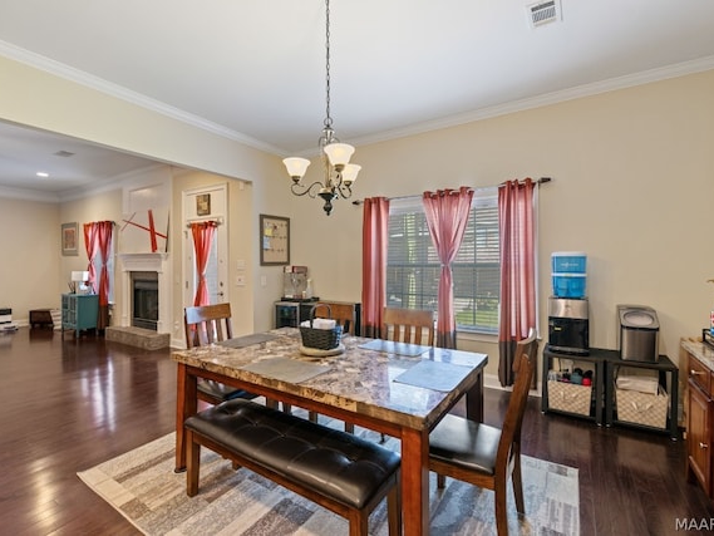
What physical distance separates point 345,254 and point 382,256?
2.05ft

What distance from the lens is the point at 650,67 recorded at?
2.79 metres

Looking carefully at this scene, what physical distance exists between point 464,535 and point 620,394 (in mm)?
1906

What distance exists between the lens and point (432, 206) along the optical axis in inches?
148

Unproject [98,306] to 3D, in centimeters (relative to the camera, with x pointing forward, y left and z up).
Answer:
(672, 503, -76)

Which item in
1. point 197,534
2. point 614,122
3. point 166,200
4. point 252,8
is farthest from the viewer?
point 166,200

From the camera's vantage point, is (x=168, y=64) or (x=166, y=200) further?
(x=166, y=200)

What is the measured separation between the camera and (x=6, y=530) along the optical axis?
1739 mm

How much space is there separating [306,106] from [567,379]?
3.51 m

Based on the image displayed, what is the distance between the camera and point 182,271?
17.8 feet

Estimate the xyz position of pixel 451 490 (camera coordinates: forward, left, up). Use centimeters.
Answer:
(205, -56, -132)

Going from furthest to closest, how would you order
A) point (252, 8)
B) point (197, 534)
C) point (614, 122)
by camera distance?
1. point (614, 122)
2. point (252, 8)
3. point (197, 534)

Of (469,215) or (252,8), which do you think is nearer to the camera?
(252,8)

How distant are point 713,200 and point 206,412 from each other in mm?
3982

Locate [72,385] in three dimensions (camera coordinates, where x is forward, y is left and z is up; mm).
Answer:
(3776, 3118, -1290)

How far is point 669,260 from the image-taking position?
112 inches

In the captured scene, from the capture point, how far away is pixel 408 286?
4148 mm

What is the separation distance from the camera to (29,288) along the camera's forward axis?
7.65 meters

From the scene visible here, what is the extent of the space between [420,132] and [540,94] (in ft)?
4.02

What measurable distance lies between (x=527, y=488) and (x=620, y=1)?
2971 mm

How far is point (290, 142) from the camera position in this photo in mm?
4478

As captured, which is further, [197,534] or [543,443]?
[543,443]

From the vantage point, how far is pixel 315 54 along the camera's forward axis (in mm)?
2596
